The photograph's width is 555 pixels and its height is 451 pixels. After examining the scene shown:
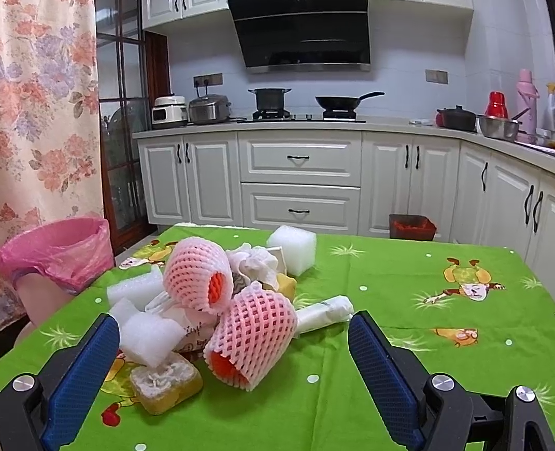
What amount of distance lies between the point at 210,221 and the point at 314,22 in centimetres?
153.2

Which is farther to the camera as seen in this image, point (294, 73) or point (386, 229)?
point (294, 73)

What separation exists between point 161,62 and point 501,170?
2.53 metres

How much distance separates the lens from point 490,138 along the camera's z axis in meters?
1.14

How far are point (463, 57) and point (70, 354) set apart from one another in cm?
258.7

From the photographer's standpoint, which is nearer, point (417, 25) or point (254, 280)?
point (254, 280)

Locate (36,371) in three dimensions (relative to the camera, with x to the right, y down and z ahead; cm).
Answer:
(-29.5, 18.5, 28.2)

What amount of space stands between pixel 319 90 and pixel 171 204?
1350mm

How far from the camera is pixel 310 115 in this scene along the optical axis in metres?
1.93

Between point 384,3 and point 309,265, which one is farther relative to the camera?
point 384,3

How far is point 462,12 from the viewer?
147.7 cm

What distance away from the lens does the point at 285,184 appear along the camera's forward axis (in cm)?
191.7

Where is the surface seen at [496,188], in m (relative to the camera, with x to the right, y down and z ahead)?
(0.924, -0.155, 1.100)

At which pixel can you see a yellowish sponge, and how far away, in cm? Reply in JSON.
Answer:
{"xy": [167, 381], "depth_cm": 26.9}

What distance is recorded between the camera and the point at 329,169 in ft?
5.97

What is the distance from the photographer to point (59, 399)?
0.205ft

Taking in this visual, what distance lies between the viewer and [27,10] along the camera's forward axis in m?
0.48

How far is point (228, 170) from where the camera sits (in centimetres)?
197.1
